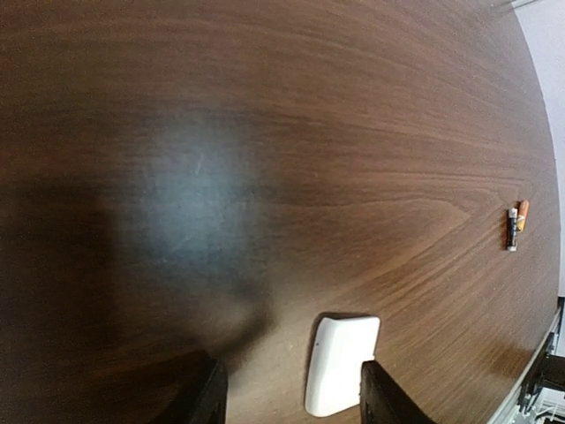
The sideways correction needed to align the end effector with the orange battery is 256 mm to the right.
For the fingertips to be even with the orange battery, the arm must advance 182 mm.
